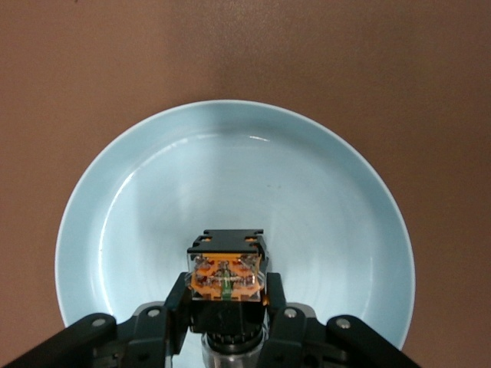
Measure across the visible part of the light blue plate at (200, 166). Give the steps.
Physical size ≈ 17.1 cm
Opposite edges: (67, 206), (406, 230)
Size in pixels = √((406 - 67)² + (230 - 206)²) = 340 px
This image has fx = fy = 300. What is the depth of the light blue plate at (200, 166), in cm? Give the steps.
Depth = focal length · physical size / size in pixels = 300 · 17.1 / 340 = 15.1 cm
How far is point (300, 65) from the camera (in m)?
0.158
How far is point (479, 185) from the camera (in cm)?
15.6
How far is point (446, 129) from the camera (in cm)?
15.5
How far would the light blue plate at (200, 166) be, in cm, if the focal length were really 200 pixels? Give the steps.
Depth = focal length · physical size / size in pixels = 200 · 17.1 / 340 = 10.1 cm
